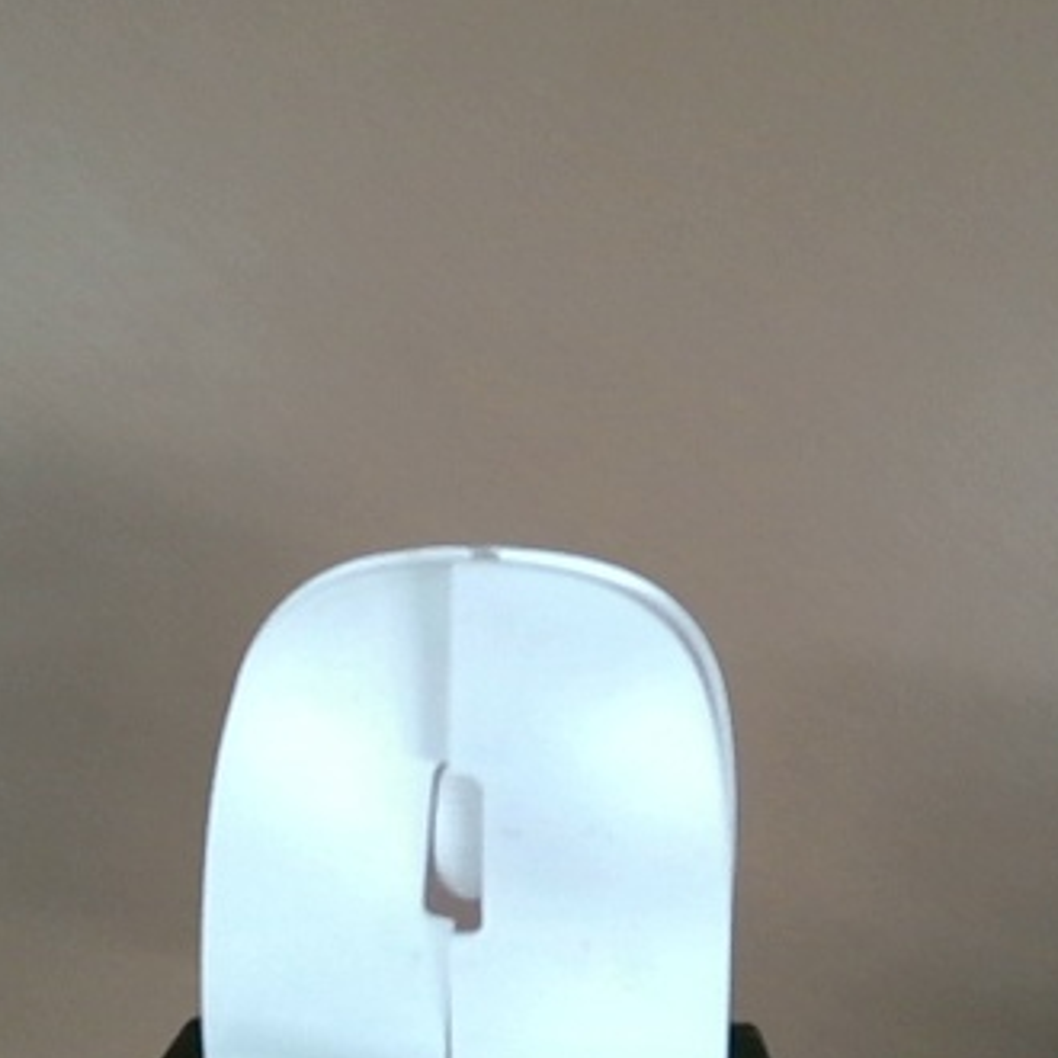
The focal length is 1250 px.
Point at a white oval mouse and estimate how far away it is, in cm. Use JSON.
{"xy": [469, 848], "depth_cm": 13.6}
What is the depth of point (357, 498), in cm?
32.2
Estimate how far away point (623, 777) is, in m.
0.13
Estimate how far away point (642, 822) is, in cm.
13.5
